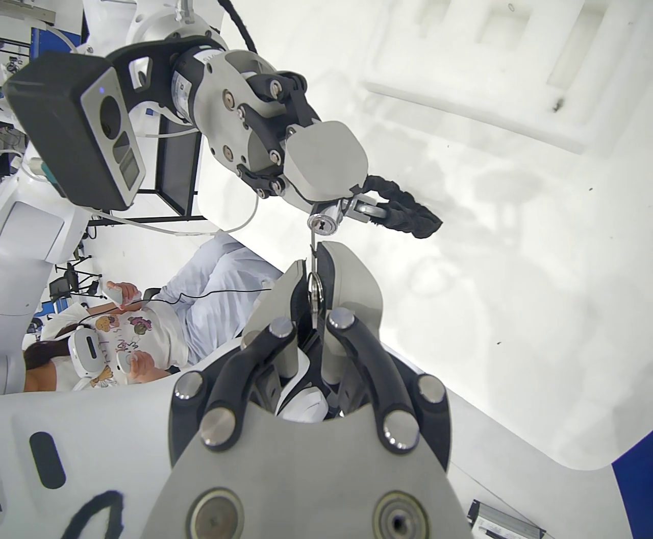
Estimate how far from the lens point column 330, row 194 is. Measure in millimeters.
136mm.
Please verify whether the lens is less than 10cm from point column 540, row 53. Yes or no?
No.
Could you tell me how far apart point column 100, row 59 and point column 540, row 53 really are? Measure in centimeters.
40.5cm.
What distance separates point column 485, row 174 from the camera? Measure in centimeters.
32.4cm.
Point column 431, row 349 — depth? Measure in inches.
16.0in.
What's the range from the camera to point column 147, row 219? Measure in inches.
38.8in.
